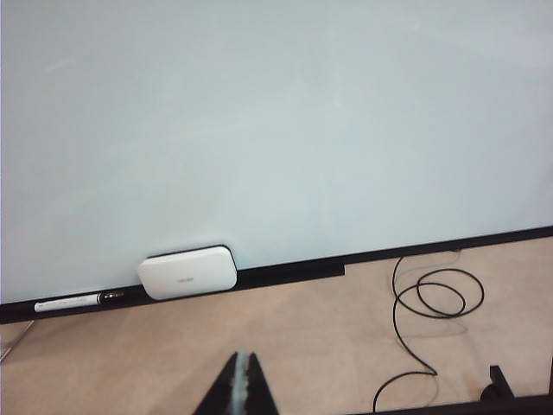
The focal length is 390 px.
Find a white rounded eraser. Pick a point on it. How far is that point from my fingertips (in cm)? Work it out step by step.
Where the fingertips would meet: pixel (244, 359), depth ≈ 9.6 cm
White rounded eraser: pixel (187, 271), depth ≈ 51.8 cm
Forward = object depth - fingertip depth = 51.8 - 9.6 = 42.2 cm
Right of the fingertips ≈ -11.4 cm
Down from the fingertips ≈ 4.9 cm
Straight-line distance = √(forward² + right² + down²) = √(42.2² + (-11.4)² + 4.9²) = 44.0 cm
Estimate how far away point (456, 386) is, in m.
1.035
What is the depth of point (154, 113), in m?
0.451
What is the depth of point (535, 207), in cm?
47.1
